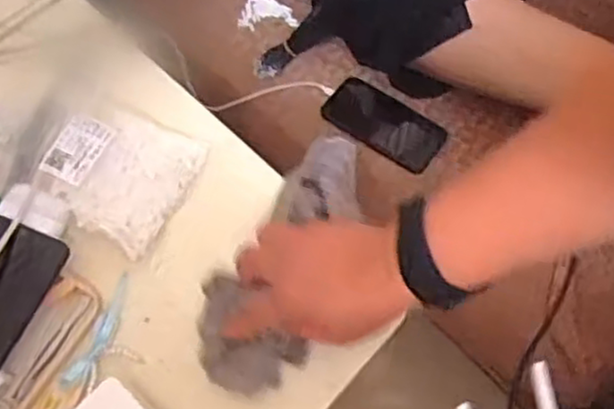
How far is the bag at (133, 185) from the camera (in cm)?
55.7
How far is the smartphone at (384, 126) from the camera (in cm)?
99.1
